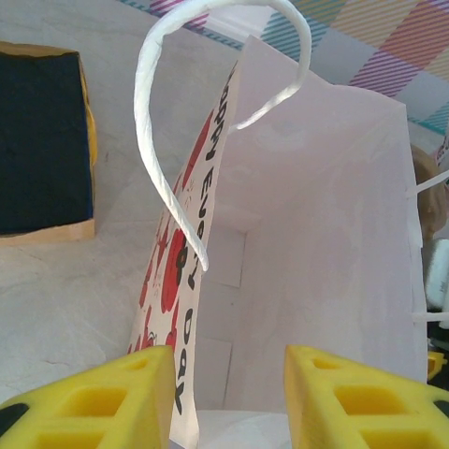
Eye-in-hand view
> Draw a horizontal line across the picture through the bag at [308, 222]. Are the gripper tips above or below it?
The gripper tips appear below the bag at [308, 222] in the picture.
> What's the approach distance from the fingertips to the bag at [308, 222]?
That'd be 21.7 centimeters.
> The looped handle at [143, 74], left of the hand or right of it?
Confirmed: left.
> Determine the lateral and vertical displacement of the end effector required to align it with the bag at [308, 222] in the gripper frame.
To line the gripper up with the bag at [308, 222] in its own frame, it should move 7.0 centimeters to the right and 6.3 centimeters down.
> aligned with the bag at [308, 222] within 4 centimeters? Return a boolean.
False
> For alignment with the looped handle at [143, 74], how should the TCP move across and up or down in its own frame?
It's 2.0 centimeters to the left and 6.7 centimeters up in the gripper's frame.
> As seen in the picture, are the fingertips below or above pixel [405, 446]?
In the picture, the fingertips are above pixel [405, 446].
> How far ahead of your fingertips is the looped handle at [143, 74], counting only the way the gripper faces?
Something like 2.4 centimeters.
